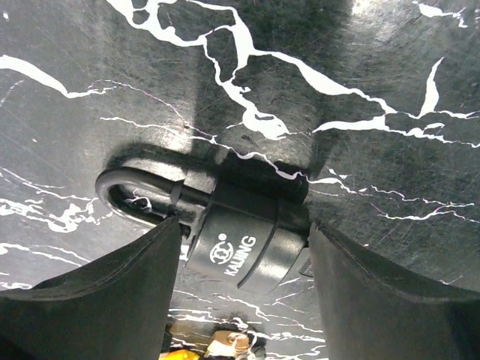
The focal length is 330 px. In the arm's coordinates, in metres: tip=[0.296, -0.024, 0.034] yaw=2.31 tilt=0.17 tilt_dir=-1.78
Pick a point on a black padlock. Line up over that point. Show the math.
Black padlock: pixel (244, 228)
Going straight down, the gripper lands at: (243, 224)
Error right in the image ~ 0.001 m
Error up in the image ~ 0.001 m
Image right, in the arm's axes = (cos(yaw), sin(yaw)) = (cos(2.31), sin(2.31)) = (-0.674, 0.739)
Image up, in the arm's axes = (-sin(yaw), cos(yaw)) = (-0.739, -0.674)
Move = error right * image right + error up * image up = 0.001 * (-0.674, 0.739) + 0.001 * (-0.739, -0.674) = (-0.001, 0.000) m
Target = tip + move = (0.296, -0.024) + (-0.001, 0.000) = (0.295, -0.024) m
Distance to move = sqrt((-0.001)**2 + 0.000**2) = 0.001 m
Lined up before moving (within 0.02 m)? 0.001 < 0.02, so yes
